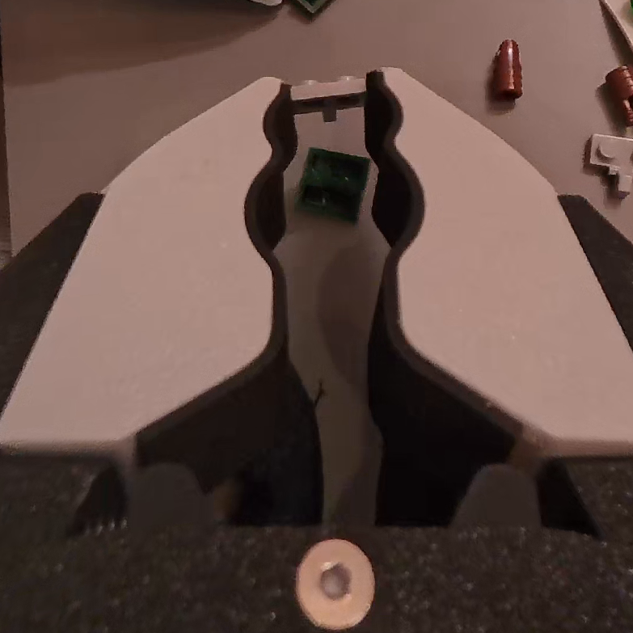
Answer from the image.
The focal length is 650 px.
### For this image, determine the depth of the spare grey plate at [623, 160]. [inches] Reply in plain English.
Along the camera's viewing axis, the spare grey plate at [623, 160] is 5.9 in out.

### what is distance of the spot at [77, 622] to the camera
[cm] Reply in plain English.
The distance between the lens and the spot at [77, 622] is 5.6 cm.

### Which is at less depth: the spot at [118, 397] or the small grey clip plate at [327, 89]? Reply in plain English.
Of the small grey clip plate at [327, 89] and the spot at [118, 397], the one nearer the lens is the spot at [118, 397].

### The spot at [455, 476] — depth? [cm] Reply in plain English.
Seen from the camera, the spot at [455, 476] lies at a depth of 8.0 cm.

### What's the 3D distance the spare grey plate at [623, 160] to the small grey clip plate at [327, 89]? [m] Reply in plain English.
Taking depth into account, the spare grey plate at [623, 160] and the small grey clip plate at [327, 89] are 0.076 m apart.

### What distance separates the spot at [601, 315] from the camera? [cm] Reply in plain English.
The spot at [601, 315] sits 7.8 cm from the camera.

